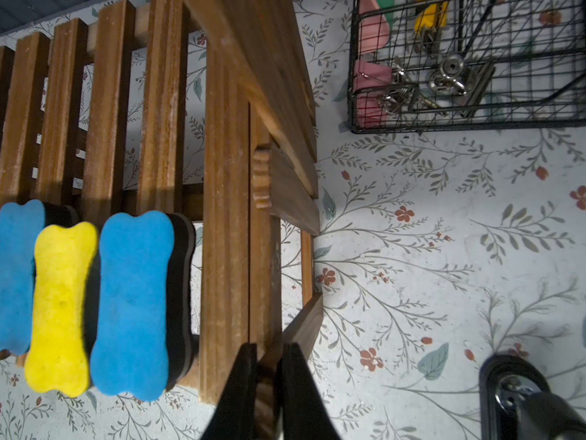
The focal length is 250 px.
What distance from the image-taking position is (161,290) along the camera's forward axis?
0.105 m

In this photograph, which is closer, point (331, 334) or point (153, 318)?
point (153, 318)

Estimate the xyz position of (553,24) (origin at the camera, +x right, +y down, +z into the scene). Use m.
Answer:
(0.232, -0.163, 0.239)

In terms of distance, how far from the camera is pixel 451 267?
0.233 metres

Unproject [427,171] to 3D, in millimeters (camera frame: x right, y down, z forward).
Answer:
(126, -43, 246)

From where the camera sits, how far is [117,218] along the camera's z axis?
0.114m

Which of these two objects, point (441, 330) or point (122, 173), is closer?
point (122, 173)

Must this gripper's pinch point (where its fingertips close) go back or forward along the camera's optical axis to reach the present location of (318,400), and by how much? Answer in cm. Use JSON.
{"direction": "back", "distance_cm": 2.8}

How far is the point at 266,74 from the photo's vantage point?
90 mm

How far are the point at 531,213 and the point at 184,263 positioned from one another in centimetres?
27.7

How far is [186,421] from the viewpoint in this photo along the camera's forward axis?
0.863 feet

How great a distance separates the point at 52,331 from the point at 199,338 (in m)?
0.076

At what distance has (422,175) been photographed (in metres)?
0.246

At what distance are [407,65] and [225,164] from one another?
9.30 inches

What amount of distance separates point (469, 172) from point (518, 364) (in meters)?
0.148

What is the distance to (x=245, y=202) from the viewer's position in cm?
11.1

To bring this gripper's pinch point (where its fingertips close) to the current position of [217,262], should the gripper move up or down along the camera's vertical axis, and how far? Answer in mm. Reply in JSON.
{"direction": "up", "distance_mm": 31}

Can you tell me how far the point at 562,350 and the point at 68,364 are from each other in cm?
33.2

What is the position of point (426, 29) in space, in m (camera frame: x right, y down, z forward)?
(0.122, -0.165, 0.237)

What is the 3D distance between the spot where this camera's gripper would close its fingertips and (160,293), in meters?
0.055

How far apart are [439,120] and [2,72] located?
14.44 inches

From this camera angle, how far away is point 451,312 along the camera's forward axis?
0.229 meters

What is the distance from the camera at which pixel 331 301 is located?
24.9 cm

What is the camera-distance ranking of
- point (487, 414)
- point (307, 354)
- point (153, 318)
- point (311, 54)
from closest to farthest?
1. point (153, 318)
2. point (307, 354)
3. point (487, 414)
4. point (311, 54)

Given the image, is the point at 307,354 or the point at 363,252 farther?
the point at 363,252

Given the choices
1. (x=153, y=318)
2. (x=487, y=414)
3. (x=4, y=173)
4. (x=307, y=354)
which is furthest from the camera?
(x=487, y=414)

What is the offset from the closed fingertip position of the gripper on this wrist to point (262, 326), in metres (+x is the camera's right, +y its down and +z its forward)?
(-0.005, -0.008, 0.005)
